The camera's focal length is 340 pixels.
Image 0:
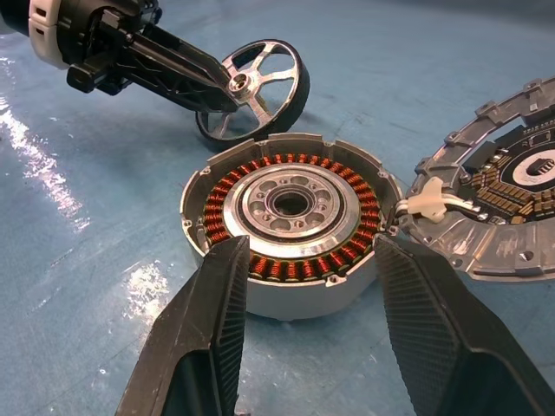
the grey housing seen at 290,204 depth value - 164 millimeters
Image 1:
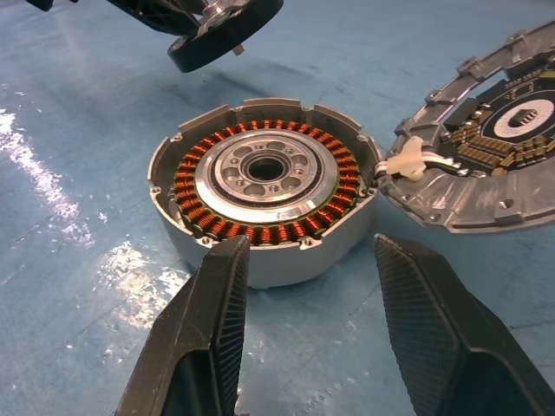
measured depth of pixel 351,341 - 125 millimeters
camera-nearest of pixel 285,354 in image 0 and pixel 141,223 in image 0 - pixel 285,354 in image 0
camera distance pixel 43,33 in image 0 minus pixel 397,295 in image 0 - 100 millimeters
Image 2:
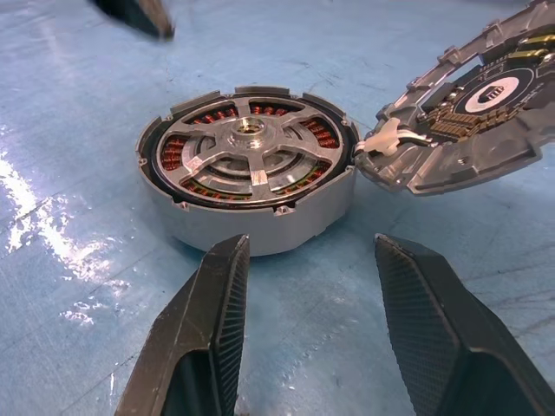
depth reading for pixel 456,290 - 66 millimeters
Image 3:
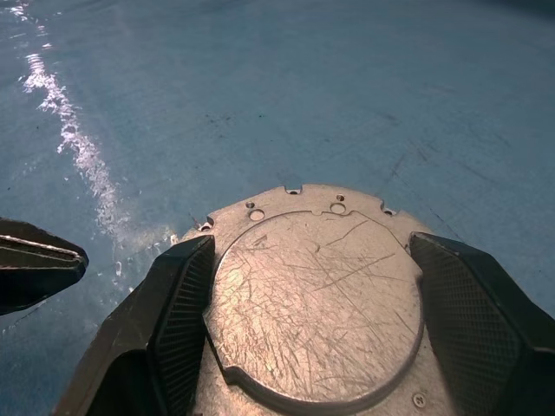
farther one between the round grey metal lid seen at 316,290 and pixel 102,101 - pixel 102,101
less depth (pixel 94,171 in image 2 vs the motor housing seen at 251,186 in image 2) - the motor housing seen at 251,186 in image 2
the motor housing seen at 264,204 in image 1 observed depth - 136 millimeters
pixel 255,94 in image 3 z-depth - 268 millimeters
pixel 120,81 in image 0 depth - 219 millimeters
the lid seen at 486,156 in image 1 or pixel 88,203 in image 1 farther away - pixel 88,203 in image 1
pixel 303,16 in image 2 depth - 395 millimeters
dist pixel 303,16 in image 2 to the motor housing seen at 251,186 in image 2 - 340 millimeters
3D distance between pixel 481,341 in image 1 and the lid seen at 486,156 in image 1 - 70 millimeters
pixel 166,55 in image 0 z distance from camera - 207 millimeters
